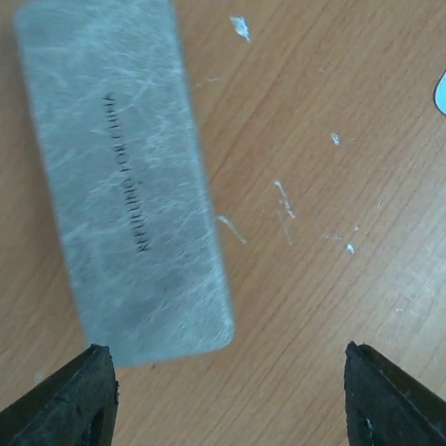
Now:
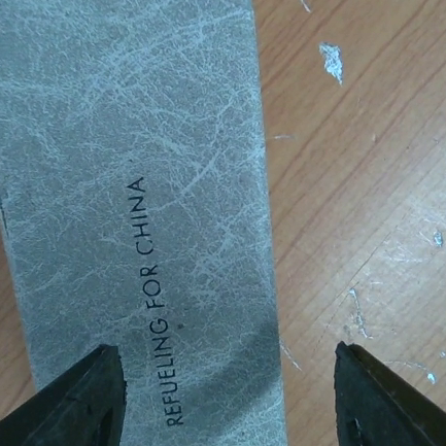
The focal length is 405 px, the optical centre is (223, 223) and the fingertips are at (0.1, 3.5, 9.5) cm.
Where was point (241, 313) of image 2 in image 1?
[177, 170]
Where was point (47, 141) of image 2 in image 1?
[59, 77]
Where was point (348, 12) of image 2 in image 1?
out of view
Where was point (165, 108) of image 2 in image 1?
[120, 51]
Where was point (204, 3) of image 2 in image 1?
out of view
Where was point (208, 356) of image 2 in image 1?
[161, 200]
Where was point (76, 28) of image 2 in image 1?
[70, 14]
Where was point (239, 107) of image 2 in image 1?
[162, 46]
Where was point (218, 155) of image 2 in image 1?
[152, 74]
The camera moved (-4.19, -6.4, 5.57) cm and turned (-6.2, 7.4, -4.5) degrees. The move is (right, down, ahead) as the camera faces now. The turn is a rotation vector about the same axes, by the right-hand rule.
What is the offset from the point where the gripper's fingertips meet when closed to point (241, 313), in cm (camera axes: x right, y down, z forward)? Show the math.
In image 1: (177, 170)
Lens distortion: small
Without the rotation = (177, 170) rotated by (6.2, -7.4, 4.5) degrees = (128, 117)
Parallax in y = 117 - 313 = -196 px
Pixels from centre = 117 - 223 = -106 px
Depth = (focal length · move down - pixels from centre · move ahead) / parallax = (405 · (-6.4) - (-106) · 5.57) / (-196) = (-2592 - (-590.42)) / (-196) = -2001.58 / (-196) = 10.2 cm
Right of the camera = (x - centre x) · depth / focal length = (241 - 223) · 10.2 / 405 = 0.5 cm
Down from the camera = (y - centre y) · depth / focal length = (313 - 223) · 10.2 / 405 = 2.3 cm
From the fingertips = (right, down, depth) - fingertips = (0.5, 2.3, 10.2) - (0.1, 3.5, 9.5) = (0.4, -1.2, 0.7) cm
Between the fingers? maybe
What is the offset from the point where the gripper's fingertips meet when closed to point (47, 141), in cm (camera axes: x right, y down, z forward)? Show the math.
In image 1: (59, 77)
Lens distortion: small
Without the rotation = (59, 77) rotated by (6.2, -7.4, 4.5) degrees = (0, -3)
Parallax in y = -3 - 141 = -144 px
Pixels from centre = -3 - 223 = -226 px
Depth = (focal length · move down - pixels from centre · move ahead) / parallax = (405 · (-6.4) - (-226) · 5.57) / (-144) = (-2592 - (-1258.82)) / (-144) = -1333.18 / (-144) = 9.3 cm
Right of the camera = (x - centre x) · depth / focal length = (47 - 223) · 9.3 / 405 = -4.0 cm
Down from the camera = (y - centre y) · depth / focal length = (141 - 223) · 9.3 / 405 = -1.9 cm
From the fingertips = (right, down, depth) - fingertips = (-4.0, -1.9, 9.3) - (0.1, 3.5, 9.5) = (-4.1, -5.4, -0.2) cm
Between the fingers? no
